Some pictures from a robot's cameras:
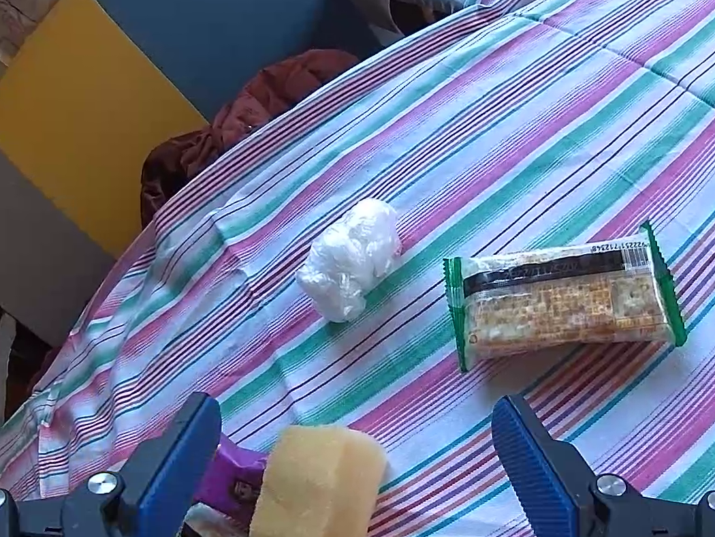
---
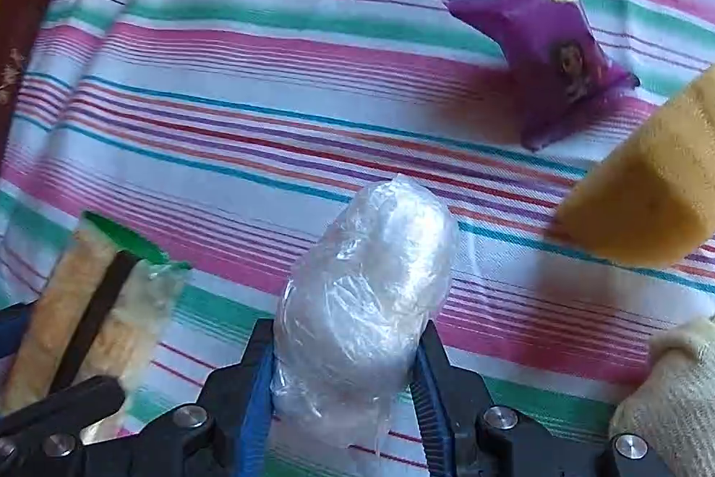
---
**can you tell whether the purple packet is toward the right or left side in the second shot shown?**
right

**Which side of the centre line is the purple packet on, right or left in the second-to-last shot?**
left

